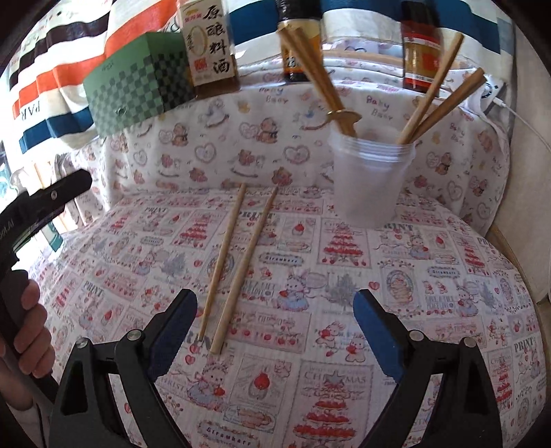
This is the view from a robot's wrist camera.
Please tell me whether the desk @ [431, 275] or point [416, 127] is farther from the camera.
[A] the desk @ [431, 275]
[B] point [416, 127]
A
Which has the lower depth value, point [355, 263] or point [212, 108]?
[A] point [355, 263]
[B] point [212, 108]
A
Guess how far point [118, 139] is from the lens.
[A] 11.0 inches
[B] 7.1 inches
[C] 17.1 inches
A
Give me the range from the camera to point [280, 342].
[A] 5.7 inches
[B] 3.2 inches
A
